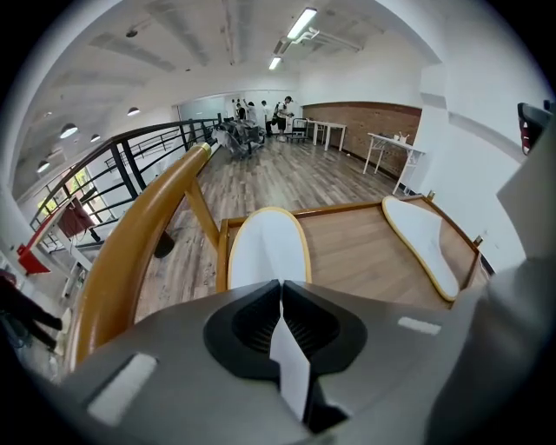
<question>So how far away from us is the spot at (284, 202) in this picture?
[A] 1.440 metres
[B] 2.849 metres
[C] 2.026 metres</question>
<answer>[A]</answer>
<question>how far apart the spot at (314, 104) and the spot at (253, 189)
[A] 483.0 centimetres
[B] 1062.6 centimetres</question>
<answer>[A]</answer>
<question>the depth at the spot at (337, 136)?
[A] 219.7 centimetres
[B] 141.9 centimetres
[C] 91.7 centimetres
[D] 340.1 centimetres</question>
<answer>[D]</answer>
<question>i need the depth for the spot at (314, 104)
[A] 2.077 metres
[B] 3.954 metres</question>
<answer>[B]</answer>
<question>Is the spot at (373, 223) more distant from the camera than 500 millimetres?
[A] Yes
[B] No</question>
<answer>[B]</answer>
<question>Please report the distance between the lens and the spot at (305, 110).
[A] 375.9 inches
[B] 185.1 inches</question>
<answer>[B]</answer>
